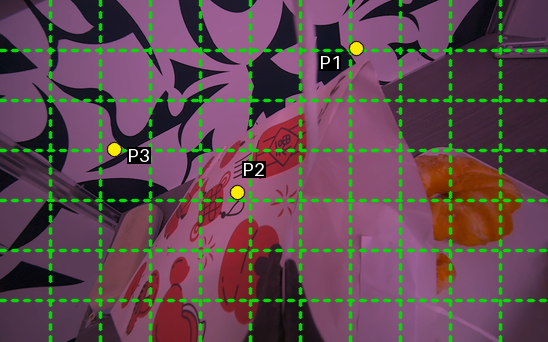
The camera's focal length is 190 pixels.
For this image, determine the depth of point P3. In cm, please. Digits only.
43.8
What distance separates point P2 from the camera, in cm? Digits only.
15.1
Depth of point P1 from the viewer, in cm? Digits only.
48.2
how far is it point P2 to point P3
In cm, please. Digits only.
45.4
